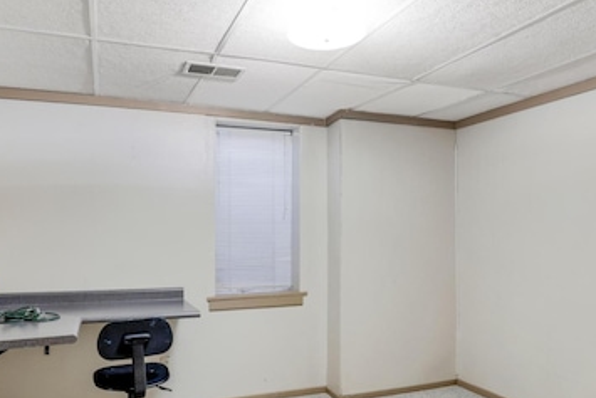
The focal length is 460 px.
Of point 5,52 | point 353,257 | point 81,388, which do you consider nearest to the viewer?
point 5,52

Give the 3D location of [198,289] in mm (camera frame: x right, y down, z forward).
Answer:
(-788, 721, 3573)

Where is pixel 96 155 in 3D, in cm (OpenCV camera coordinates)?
(-150, -32, 337)

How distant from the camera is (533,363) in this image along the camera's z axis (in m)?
3.45

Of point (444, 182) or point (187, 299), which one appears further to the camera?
point (444, 182)

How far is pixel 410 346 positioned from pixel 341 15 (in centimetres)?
294

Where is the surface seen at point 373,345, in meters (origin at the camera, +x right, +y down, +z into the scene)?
(0.63, 1.23, 3.85)

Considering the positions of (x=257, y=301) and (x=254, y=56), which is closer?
(x=254, y=56)

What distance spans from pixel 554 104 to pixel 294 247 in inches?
86.9

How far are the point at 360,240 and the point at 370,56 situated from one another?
167 cm

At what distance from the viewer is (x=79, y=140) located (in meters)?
3.34

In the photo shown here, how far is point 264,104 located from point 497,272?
2311mm

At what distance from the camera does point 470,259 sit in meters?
4.09

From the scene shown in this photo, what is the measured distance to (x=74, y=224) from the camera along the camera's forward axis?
328cm

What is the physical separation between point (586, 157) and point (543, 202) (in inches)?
16.9

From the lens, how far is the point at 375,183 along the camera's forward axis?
3.97 meters

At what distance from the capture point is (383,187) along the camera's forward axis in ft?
13.1

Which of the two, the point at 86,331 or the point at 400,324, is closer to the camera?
the point at 86,331

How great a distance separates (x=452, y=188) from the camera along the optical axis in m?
4.28

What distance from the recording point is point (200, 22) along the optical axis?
2.22 meters

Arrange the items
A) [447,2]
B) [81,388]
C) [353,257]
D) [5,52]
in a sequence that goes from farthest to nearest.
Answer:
[353,257]
[81,388]
[5,52]
[447,2]

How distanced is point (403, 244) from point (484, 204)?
739mm

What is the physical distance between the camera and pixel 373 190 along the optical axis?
396 centimetres
